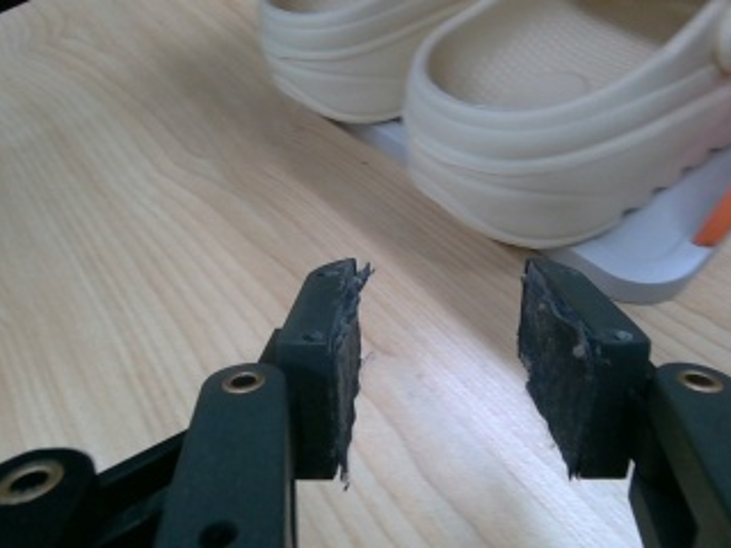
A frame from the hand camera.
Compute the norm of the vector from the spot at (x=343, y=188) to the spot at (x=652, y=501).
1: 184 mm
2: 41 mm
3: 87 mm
1
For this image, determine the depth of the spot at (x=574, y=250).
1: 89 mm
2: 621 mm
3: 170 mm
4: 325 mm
3
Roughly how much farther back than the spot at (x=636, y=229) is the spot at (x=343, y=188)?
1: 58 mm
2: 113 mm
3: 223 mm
1
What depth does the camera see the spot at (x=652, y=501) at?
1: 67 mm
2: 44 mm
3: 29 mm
1
